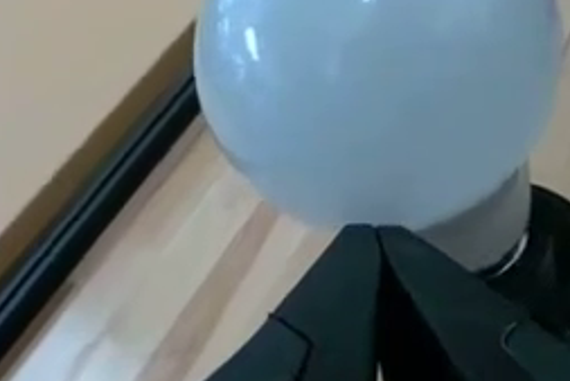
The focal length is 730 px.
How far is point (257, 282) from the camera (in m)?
0.450
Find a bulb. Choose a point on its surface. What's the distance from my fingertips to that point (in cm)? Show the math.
Where the fingertips would meet: at (378, 255), depth: about 11.0 cm
Bulb: at (377, 34), depth: about 11.3 cm
Forward = object depth - fingertip depth = 11.3 - 11.0 = 0.3 cm
Right of the fingertips: about 0.0 cm
Down from the fingertips: about -3.3 cm
Straight-line distance = sqrt(forward^2 + right^2 + down^2) = sqrt(0.3^2 + 0.0^2 + (-3.3)^2) = 3.3 cm
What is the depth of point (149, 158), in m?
0.555
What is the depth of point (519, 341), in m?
0.068
